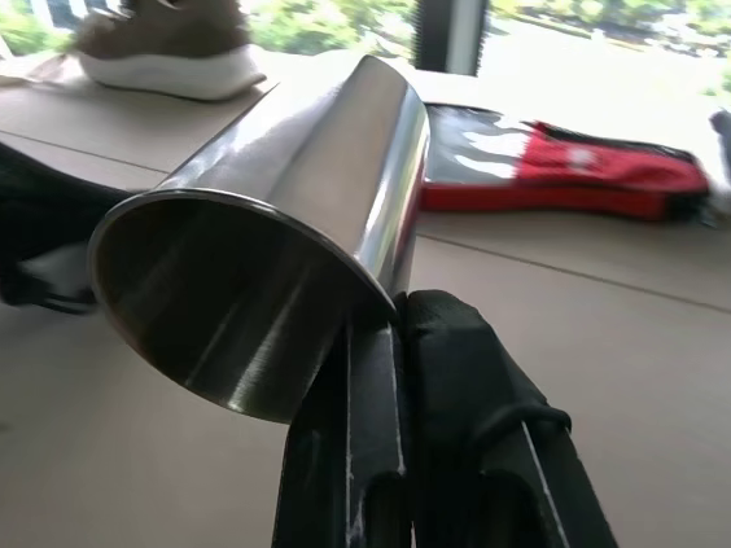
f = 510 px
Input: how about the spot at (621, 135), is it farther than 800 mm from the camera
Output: No
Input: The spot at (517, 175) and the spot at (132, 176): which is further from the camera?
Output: Given the spot at (517, 175) and the spot at (132, 176), the farther one from the lens is the spot at (132, 176).
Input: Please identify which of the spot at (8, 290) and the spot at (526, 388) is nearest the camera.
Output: Of the spot at (526, 388) and the spot at (8, 290), the one nearer the lens is the spot at (526, 388).
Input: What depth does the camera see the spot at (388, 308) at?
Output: The distance from the camera to the spot at (388, 308) comes out to 77 mm.
